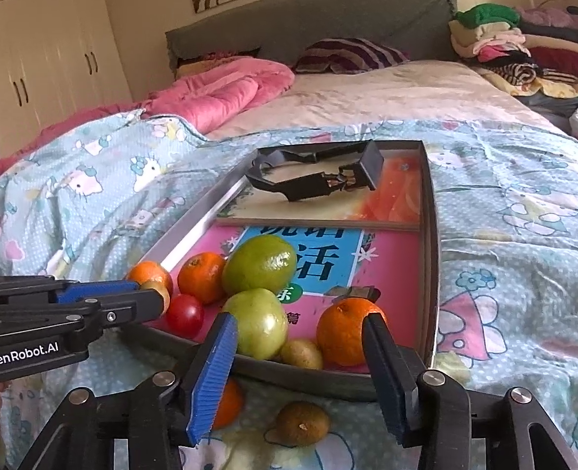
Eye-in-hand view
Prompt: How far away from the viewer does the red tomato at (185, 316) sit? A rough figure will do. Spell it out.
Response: nineteen centimetres

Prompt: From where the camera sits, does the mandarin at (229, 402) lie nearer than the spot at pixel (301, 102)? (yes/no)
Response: yes

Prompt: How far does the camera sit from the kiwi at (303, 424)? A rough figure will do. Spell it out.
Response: thirteen centimetres

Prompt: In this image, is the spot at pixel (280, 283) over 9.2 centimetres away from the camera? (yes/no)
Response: yes

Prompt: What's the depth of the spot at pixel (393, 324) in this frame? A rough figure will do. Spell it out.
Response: seventeen centimetres

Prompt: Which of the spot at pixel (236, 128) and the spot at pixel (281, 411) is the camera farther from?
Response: the spot at pixel (236, 128)

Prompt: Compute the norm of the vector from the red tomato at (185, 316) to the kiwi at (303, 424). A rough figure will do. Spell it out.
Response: ten centimetres

